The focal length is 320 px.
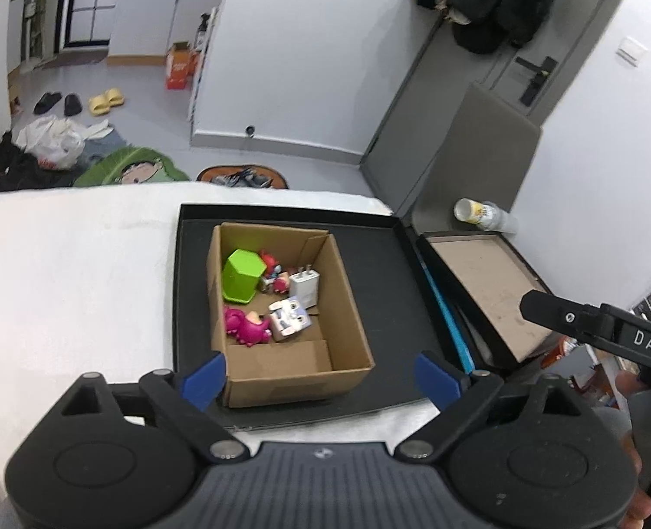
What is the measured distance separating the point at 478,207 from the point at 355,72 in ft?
3.184

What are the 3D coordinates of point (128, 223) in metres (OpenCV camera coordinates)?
(-0.317, -0.069, 0.452)

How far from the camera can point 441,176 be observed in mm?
776

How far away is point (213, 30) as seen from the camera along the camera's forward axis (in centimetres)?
104.5

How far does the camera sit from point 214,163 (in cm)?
138.3

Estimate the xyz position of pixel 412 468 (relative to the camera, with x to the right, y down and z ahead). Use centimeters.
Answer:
(1.7, 3.9, 5.2)

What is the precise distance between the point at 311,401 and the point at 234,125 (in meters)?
1.402

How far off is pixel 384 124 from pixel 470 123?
0.993 meters

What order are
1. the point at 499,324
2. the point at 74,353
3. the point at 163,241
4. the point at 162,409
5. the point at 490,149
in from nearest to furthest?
1. the point at 162,409
2. the point at 74,353
3. the point at 163,241
4. the point at 499,324
5. the point at 490,149

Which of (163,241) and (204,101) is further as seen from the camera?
(204,101)

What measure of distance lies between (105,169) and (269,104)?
80.1cm

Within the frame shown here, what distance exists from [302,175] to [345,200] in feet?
3.098

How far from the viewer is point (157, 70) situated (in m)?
1.832

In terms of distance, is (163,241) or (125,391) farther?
(163,241)

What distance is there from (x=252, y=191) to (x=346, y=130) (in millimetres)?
1187

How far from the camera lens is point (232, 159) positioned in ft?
4.741

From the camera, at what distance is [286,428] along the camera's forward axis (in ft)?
1.143

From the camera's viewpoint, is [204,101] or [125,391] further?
[204,101]

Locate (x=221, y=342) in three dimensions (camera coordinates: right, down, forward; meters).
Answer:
(-0.100, 0.074, 0.294)

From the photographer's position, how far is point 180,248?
465 mm

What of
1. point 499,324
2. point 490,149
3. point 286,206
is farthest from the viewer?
point 490,149

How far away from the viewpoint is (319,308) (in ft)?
1.483

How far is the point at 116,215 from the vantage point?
17.82 inches
